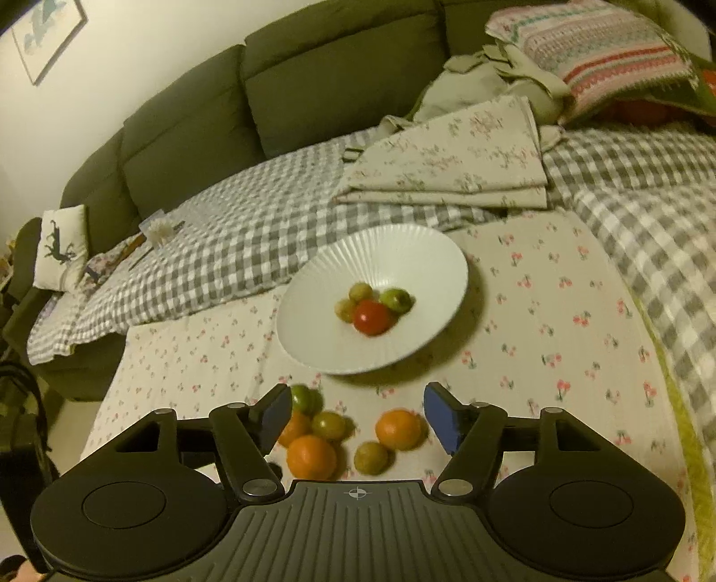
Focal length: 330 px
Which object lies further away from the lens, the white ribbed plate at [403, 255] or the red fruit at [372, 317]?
white ribbed plate
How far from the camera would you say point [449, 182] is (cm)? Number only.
40.8
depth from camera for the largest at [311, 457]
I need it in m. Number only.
0.249
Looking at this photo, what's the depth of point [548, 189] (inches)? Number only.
14.1
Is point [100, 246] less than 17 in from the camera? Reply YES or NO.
NO
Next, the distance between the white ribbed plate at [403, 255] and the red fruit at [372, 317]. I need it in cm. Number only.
10.0
